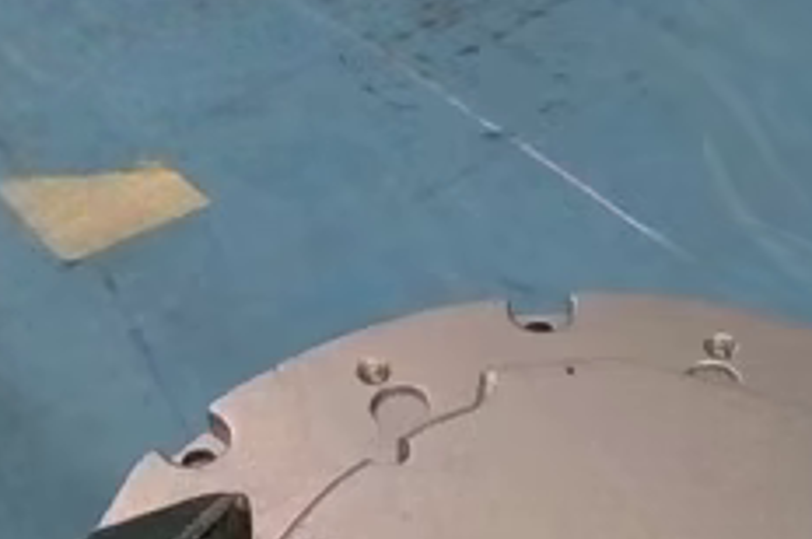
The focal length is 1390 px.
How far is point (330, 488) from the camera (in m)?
0.107
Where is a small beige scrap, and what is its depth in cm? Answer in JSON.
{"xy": [78, 218], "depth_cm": 21.3}
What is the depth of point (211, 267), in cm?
20.3
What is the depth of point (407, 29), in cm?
24.8
